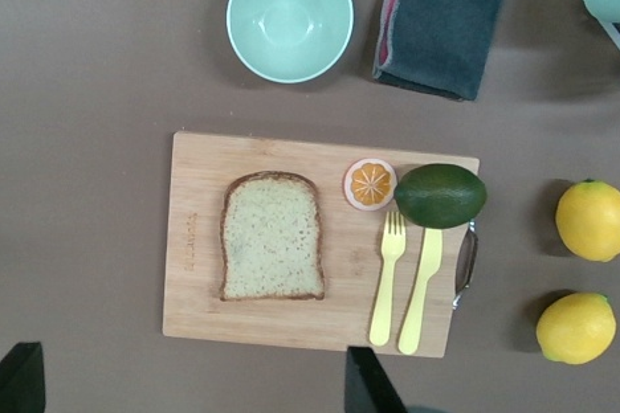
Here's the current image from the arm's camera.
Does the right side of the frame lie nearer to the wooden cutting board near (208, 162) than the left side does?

no

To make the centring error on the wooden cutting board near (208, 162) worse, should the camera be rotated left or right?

right

